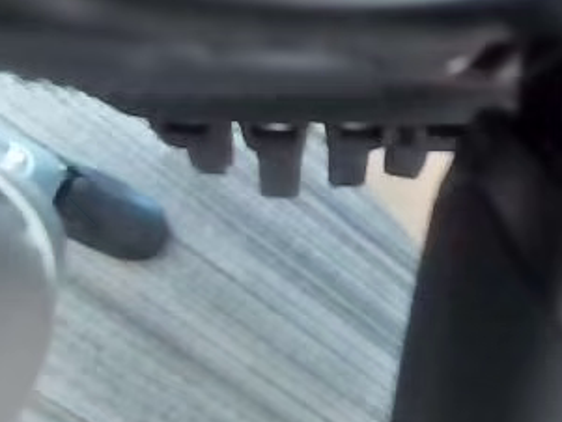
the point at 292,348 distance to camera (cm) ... 61.3
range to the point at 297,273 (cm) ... 61.9
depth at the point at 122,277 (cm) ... 56.9
